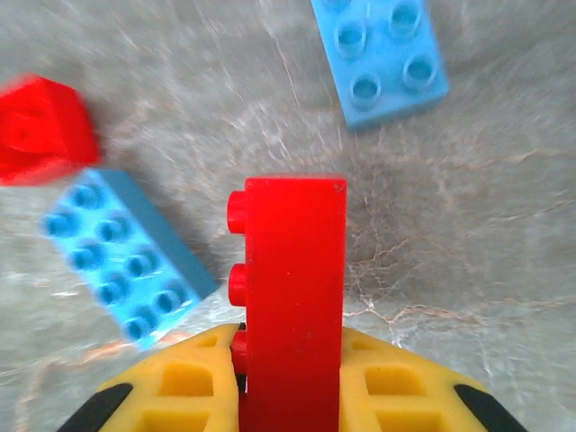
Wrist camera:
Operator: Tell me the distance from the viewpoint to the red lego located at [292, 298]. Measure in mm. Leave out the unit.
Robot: 66
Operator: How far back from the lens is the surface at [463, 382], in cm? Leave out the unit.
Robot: 6.4
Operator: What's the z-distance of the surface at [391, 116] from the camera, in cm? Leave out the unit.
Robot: 11.6
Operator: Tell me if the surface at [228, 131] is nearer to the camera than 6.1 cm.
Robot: nope
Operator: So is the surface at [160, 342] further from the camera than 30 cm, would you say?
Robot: nope
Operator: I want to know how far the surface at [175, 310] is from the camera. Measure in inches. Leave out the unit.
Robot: 4.9
